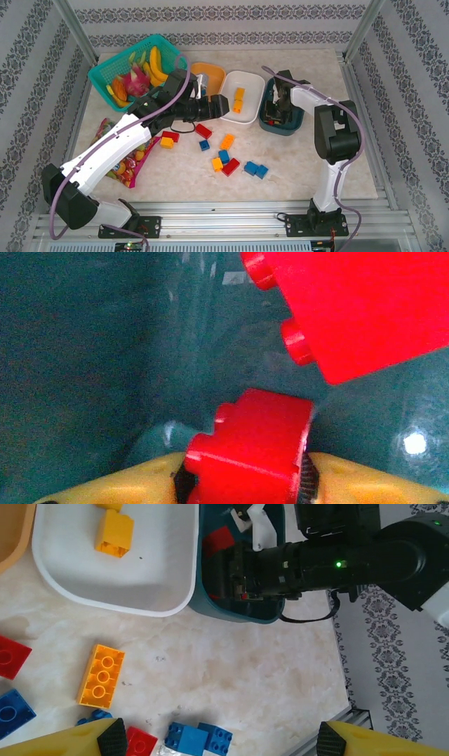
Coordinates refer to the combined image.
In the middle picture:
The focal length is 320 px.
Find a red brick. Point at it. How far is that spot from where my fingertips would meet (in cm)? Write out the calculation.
Where the fingertips would meet: pixel (249, 468), depth ≈ 9.3 cm
Red brick: pixel (246, 466), depth ≈ 6.8 cm
Forward = object depth − fingertip depth = 6.8 − 9.3 = -2.5 cm
Right of the fingertips ≈ -0.1 cm
Down from the fingertips ≈ -1.0 cm
Distance = √(forward² + right² + down²) = √((-2.5)² + (-0.1)² + (-1.0)²) = 2.7 cm
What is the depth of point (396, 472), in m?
0.09
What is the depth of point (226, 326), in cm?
9.1
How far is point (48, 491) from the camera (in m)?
0.07
